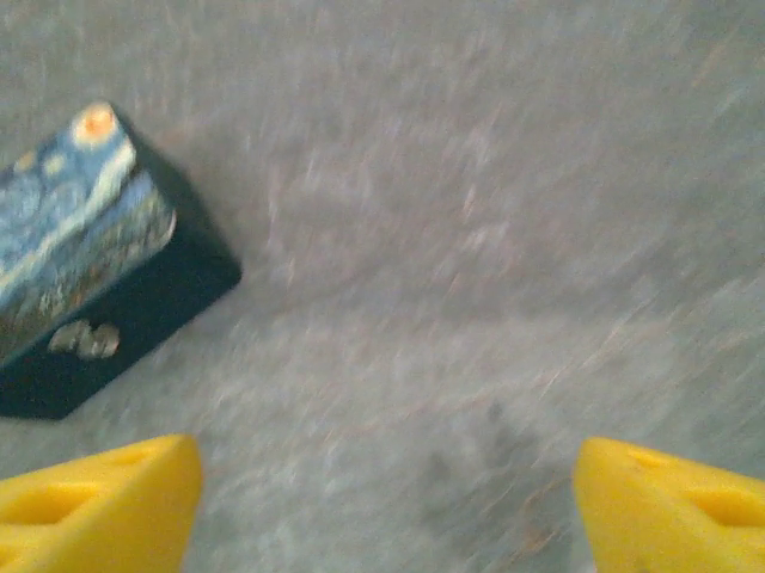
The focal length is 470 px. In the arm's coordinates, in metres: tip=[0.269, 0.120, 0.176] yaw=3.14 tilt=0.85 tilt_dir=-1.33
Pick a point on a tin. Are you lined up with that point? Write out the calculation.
Tin: pixel (84, 251)
Spot straight below the gripper: (473, 460)
Error right in the image ≈ -0.197 m
Error up in the image ≈ 0.108 m
Image right, in the arm's axes = (cos(yaw), sin(yaw)) = (cos(3.14), sin(3.14)) = (-1.000, 0.002)
Image up, in the arm's axes = (-sin(yaw), cos(yaw)) = (-0.002, -1.000)
Move = error right × image right + error up × image up = -0.197 × (-1.000, 0.002) + 0.108 × (-0.002, -1.000) = (0.197, -0.108) m
New position = tip + move = (0.269, 0.120) + (0.197, -0.108) = (0.466, 0.012) m
Length of the move = √(0.197² + (-0.108)²) = 0.225 m
Lined up (within 0.02 m)? 0.225 ≥ 0.02, so no
